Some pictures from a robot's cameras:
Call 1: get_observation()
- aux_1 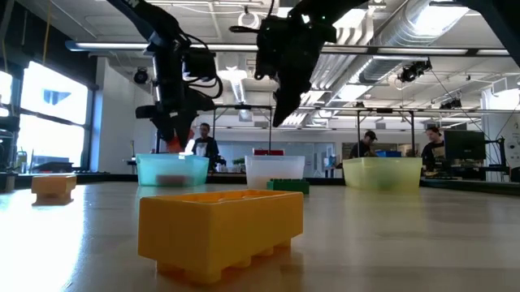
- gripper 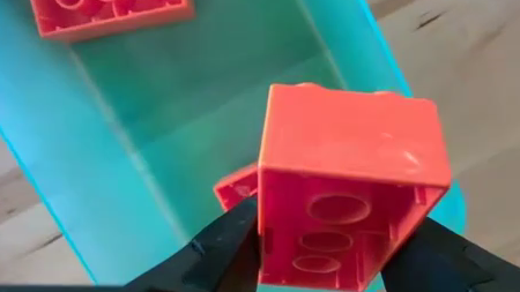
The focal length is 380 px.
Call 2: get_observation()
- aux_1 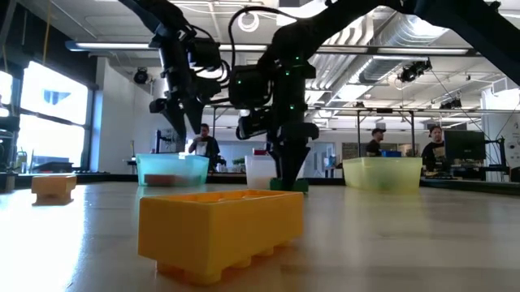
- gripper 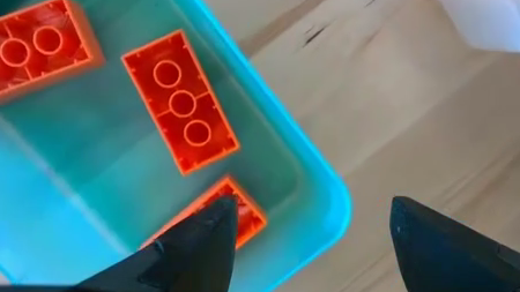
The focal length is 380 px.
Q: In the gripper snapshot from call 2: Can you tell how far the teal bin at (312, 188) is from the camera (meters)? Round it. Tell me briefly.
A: Close to 0.22 meters.
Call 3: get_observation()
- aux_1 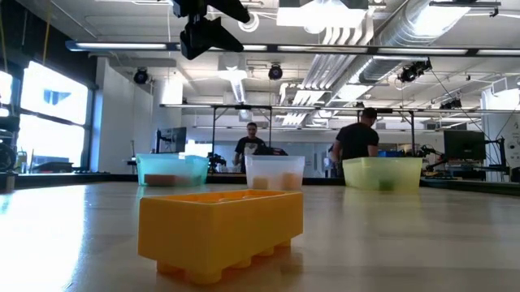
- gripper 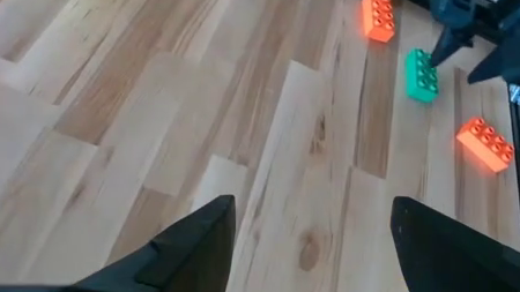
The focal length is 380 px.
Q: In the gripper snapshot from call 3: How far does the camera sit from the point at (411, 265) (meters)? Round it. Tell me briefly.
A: Depth: 0.09 meters.
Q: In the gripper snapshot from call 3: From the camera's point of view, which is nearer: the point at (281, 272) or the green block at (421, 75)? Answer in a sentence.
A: The point at (281, 272) is in front.
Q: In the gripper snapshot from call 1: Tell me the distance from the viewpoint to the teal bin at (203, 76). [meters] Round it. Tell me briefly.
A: 0.19 meters, roughly.
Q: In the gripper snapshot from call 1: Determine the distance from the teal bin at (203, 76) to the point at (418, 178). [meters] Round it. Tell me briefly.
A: 0.14 meters
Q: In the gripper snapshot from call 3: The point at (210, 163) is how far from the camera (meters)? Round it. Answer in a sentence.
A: I'd estimate 0.34 meters.
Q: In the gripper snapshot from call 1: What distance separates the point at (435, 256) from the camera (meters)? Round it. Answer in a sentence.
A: The point at (435, 256) sits about 0.07 meters away.
